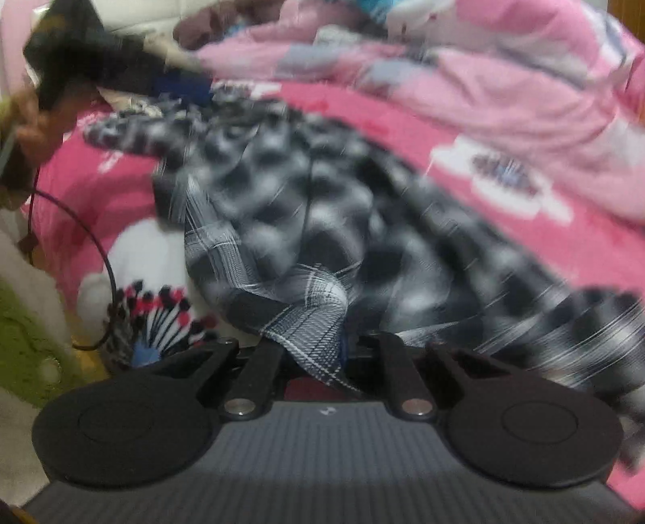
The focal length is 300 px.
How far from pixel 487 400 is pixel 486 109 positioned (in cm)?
64.3

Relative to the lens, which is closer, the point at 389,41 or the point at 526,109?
the point at 526,109

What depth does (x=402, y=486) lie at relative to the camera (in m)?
0.041

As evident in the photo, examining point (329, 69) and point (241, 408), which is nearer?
point (241, 408)

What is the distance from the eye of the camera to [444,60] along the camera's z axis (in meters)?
0.587

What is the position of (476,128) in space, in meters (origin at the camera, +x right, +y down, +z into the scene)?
(0.283, -0.238, 0.491)

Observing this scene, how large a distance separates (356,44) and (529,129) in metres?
0.583

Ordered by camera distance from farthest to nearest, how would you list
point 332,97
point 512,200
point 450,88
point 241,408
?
point 332,97 → point 450,88 → point 512,200 → point 241,408

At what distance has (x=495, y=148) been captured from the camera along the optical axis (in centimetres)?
47.6

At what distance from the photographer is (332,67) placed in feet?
2.252

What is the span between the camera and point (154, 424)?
0.168 ft

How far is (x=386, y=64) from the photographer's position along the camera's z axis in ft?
2.219

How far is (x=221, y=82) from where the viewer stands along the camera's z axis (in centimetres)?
68.0

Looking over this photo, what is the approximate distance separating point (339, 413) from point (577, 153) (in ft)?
2.009

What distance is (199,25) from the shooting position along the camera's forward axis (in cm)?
83.1

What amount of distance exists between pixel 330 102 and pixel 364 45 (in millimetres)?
312

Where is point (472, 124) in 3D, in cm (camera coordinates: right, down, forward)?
(28.0, -24.9, 49.9)
